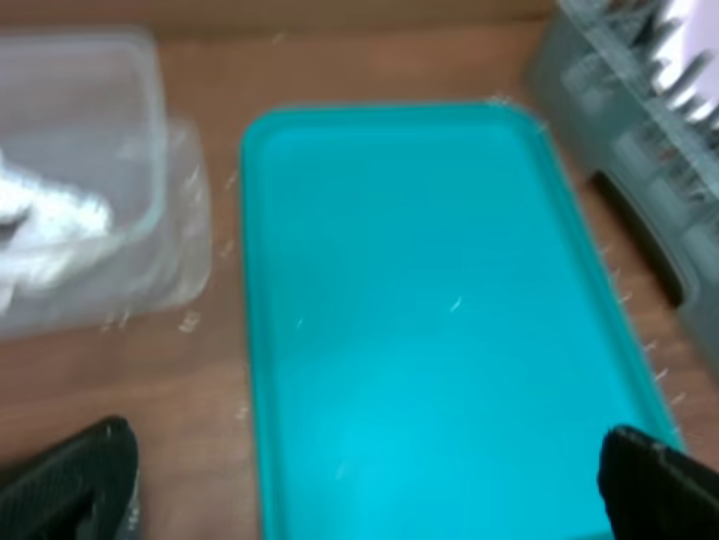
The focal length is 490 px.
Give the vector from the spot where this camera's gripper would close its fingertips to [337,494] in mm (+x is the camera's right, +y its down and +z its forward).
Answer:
(-16, 117, 231)

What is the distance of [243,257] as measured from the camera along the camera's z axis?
40.9 centimetres

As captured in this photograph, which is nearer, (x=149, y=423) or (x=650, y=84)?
(x=149, y=423)

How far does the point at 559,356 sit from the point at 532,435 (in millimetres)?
72

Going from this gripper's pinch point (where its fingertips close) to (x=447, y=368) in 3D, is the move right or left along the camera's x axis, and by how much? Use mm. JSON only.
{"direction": "right", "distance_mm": 67}

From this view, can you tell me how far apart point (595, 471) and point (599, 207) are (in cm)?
25.6

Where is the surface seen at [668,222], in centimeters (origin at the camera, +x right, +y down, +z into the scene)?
(27.0, -4.1, 41.7)

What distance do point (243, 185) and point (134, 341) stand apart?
0.159 meters

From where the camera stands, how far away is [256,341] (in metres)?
0.366

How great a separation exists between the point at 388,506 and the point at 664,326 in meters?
0.289

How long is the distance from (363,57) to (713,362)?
0.458 m

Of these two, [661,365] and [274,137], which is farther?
[274,137]

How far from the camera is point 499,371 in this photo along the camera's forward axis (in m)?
0.381

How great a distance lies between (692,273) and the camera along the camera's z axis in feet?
1.319

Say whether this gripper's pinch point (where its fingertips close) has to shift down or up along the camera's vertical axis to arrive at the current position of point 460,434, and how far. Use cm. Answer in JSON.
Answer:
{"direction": "down", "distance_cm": 8.6}

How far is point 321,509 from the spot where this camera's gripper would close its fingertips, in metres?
0.259

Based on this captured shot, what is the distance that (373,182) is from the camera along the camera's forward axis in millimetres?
460

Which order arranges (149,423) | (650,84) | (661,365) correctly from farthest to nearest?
(650,84), (661,365), (149,423)

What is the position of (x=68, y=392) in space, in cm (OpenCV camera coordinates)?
(-20.4, 8.6, 34.3)

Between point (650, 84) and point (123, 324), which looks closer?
point (123, 324)

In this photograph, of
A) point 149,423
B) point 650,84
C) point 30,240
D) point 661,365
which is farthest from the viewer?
point 650,84

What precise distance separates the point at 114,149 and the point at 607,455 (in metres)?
0.466

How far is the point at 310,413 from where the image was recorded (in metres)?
0.350

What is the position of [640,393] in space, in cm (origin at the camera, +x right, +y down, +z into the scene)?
(22.3, 9.8, 37.9)

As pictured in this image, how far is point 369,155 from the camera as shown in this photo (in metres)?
0.475

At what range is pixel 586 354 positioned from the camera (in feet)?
1.305

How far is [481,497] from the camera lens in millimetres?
335
